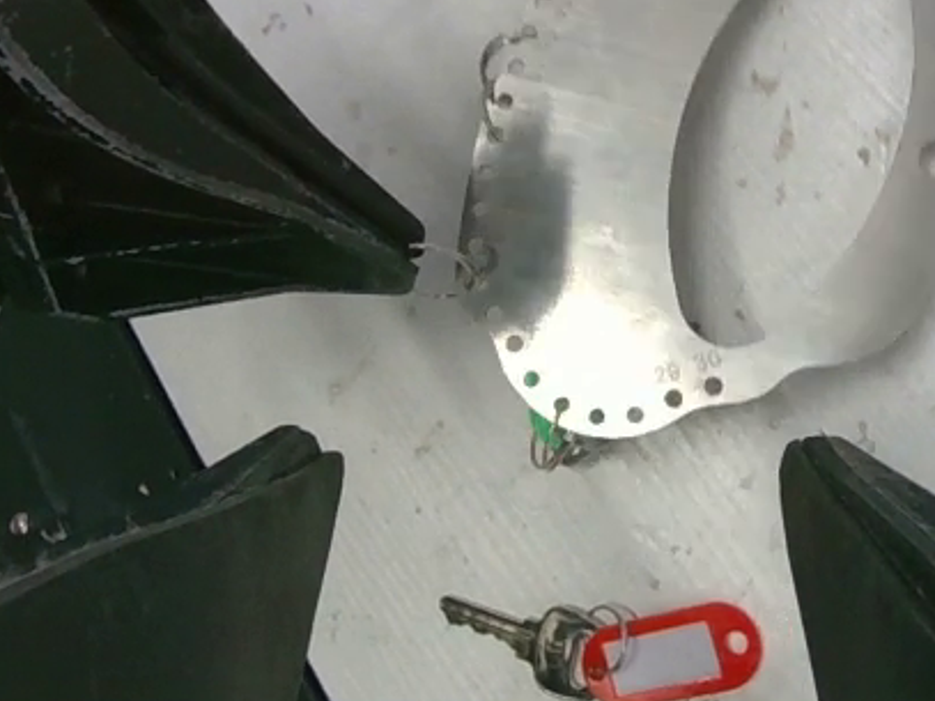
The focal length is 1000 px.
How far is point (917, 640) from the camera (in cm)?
9.3
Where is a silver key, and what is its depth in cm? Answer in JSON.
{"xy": [543, 640], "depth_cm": 27.5}
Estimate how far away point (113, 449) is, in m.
0.350
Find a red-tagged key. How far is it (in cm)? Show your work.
Location: (692, 658)
Opposite edges: (584, 675), (759, 638)
Span in the image = √((759 − 584)² + (675 − 638)²) = 179 px
True span ≈ 4.9 cm
Depth = focal length × true span / span in the image = 1000 × 4.9 / 179 = 27.4 cm
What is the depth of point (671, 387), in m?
0.256
